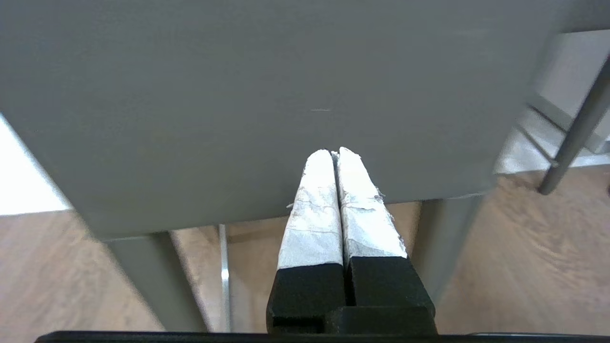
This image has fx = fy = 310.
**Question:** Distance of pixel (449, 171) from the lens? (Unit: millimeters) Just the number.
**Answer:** 271

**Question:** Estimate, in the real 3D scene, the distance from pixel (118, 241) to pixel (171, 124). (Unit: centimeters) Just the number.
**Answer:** 14.3

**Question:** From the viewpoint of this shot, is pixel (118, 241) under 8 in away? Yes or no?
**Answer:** No.

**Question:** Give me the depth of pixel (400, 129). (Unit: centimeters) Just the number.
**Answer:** 23.4

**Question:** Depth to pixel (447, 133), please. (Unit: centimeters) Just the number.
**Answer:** 24.3

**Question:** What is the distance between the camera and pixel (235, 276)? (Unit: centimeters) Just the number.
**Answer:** 84.8

